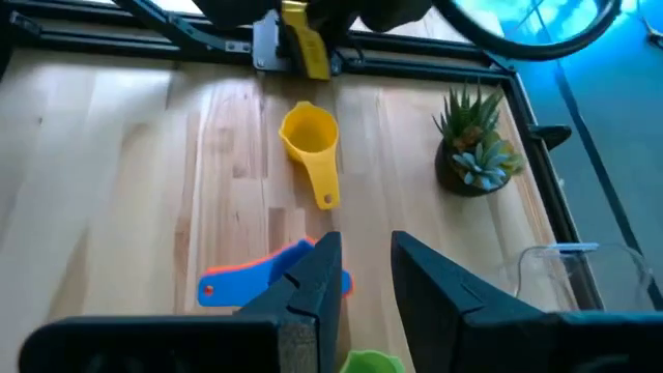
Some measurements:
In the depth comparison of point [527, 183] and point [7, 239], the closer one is point [7, 239].
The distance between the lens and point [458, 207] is 47 cm.
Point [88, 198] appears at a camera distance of 37 cm.
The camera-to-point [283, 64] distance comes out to 48 cm.
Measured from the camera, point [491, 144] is 41 cm away.
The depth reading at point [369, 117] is 50 cm.
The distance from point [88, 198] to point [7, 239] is 8 cm.
